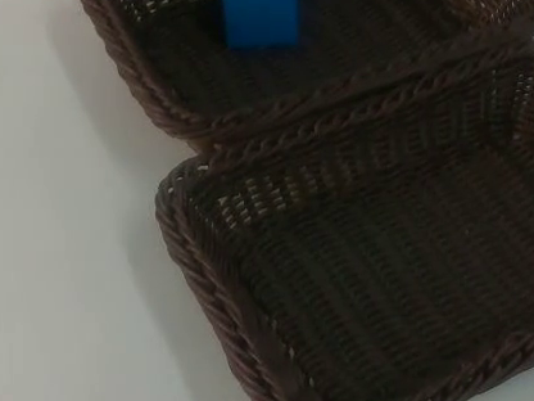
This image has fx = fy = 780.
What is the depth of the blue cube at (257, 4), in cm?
52.4
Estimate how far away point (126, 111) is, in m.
0.545
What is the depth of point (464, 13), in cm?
58.9
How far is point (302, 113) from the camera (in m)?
0.462
